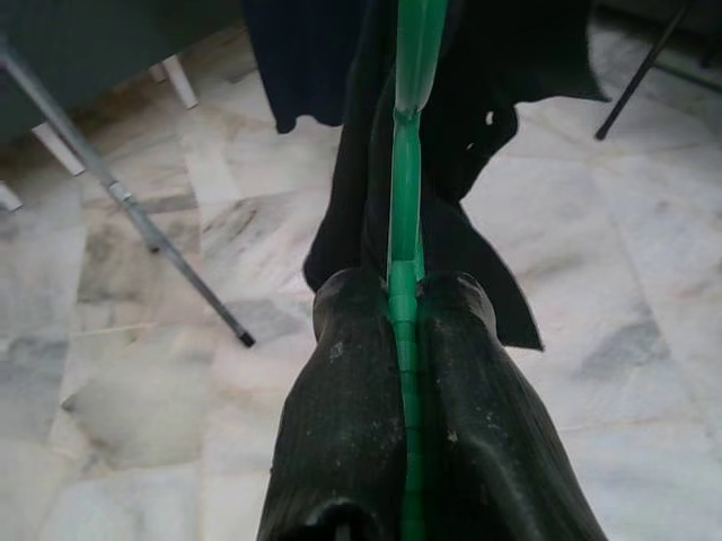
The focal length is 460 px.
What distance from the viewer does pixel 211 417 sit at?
84.1 cm

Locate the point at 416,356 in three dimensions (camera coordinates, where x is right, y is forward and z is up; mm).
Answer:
(8, 75, -14)

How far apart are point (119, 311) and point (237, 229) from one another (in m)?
0.317

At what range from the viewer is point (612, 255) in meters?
0.935

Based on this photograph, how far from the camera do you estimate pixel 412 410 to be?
0.070 meters

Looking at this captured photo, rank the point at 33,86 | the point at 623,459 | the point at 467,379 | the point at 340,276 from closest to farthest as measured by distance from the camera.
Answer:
the point at 467,379 → the point at 340,276 → the point at 33,86 → the point at 623,459

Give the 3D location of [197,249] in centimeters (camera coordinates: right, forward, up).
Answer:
(-40.0, 107.9, 5.2)

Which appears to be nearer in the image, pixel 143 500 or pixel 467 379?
pixel 467 379

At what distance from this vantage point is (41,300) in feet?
3.439

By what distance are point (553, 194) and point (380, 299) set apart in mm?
1062

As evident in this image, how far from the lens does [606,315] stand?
86.7 cm

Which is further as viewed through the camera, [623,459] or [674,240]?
[674,240]

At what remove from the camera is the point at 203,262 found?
105.5cm

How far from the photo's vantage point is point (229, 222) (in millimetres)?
1117

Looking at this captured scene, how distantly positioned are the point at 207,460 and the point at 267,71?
793mm

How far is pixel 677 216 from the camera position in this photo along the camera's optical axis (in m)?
0.968

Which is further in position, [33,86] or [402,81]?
[33,86]

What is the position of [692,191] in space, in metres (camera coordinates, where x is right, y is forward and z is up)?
(0.713, 1.001, 0.177)

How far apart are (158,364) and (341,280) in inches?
37.02

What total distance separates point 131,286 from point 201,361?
0.935 feet

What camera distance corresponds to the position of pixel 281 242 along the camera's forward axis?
105.6 centimetres

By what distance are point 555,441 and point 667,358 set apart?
3.005 ft

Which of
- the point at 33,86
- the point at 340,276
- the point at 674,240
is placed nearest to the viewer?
the point at 340,276
